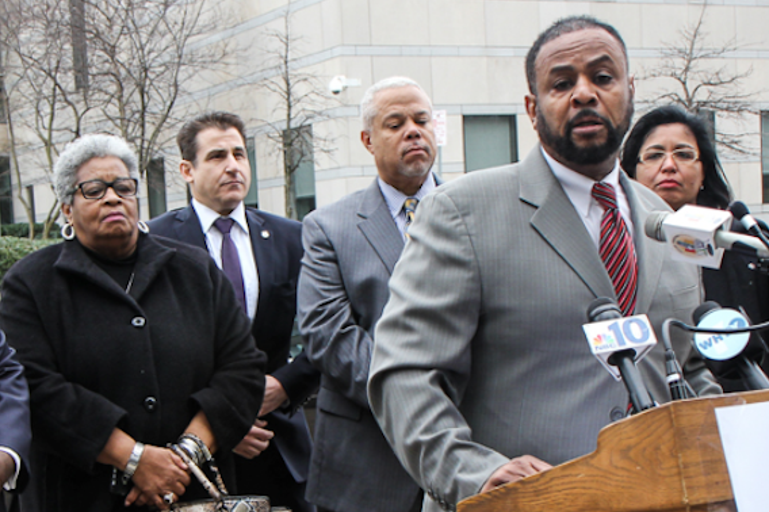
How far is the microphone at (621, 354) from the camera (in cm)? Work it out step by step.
Opposite edges: (598, 297), (646, 410)
Actual size parallel to the image plane ≈ 21.6 cm
Apparent size = √((646 − 598)² + (410 − 297)²) = 123 px
Focal length ≈ 1240 px
Distance = focal length × actual size / apparent size = 1240 × 21.6 / 123 = 217.8 cm
